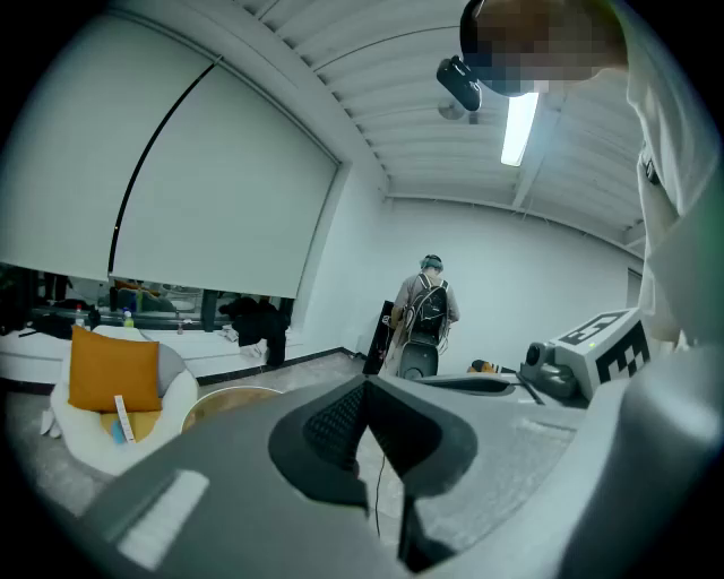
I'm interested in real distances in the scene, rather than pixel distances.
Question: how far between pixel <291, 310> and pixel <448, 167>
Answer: 260 cm

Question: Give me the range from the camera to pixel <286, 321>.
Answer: 171 cm

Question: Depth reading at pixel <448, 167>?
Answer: 171 cm

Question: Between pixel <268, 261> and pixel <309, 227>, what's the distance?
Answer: 59 cm

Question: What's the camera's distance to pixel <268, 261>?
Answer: 150 cm

